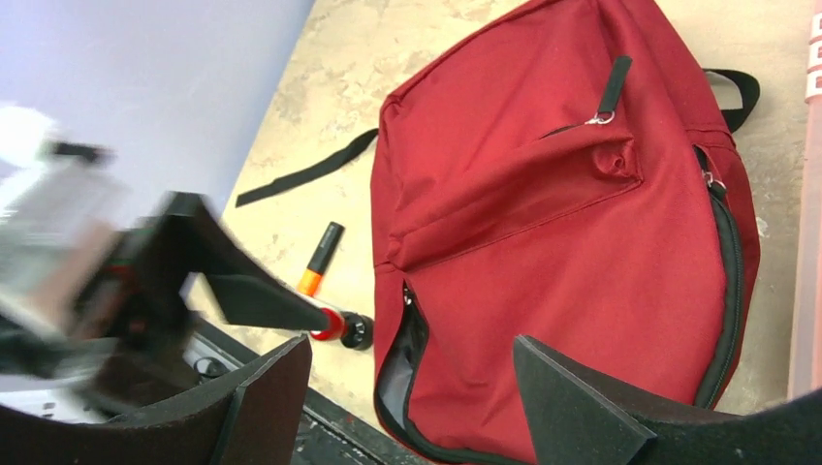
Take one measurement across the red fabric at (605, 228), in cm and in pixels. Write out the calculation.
Real size ≈ 35.3 cm
Edge pixels: (373, 234), (755, 225)
Size in the image = √((755 - 373)² + (234 - 225)²) = 382 px
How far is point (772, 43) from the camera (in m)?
0.355
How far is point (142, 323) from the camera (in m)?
0.219
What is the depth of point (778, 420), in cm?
4.2
